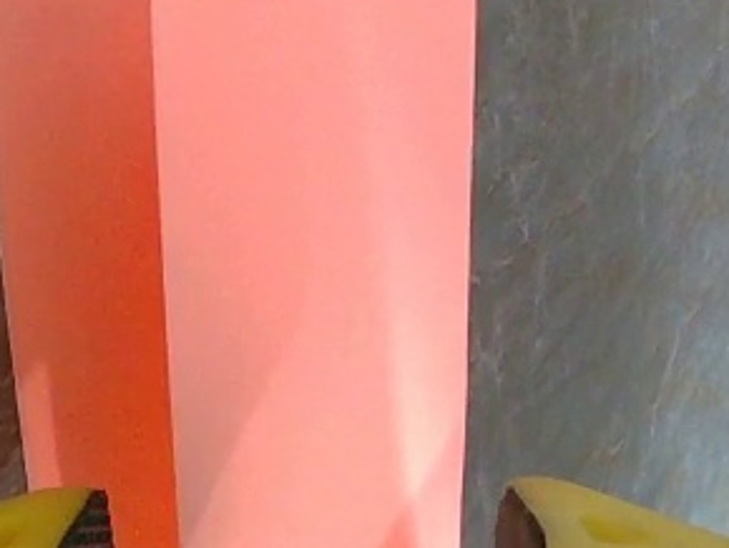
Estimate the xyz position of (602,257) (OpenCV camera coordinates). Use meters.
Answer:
(0.062, -0.005, 0.267)

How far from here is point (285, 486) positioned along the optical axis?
0.373ft

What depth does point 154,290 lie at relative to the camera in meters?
0.089

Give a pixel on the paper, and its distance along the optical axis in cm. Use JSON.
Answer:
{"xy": [255, 317], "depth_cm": 10.1}

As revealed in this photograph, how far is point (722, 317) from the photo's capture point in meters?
0.415

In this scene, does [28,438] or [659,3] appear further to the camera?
[659,3]

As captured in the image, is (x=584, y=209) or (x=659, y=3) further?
(x=659, y=3)

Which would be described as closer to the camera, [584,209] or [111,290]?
[111,290]

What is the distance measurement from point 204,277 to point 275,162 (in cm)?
1.4

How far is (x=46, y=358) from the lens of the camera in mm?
99

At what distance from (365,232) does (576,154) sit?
13.4 centimetres

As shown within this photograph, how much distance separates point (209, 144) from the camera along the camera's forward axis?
89 mm

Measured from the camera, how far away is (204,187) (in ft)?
0.293

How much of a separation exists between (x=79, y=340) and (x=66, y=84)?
0.083 ft

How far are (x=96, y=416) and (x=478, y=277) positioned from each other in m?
0.114

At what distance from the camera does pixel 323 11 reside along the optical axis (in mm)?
99

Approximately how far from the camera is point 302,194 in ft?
0.340

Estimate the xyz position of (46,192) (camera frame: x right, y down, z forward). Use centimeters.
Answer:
(-3.0, -0.8, 9.1)
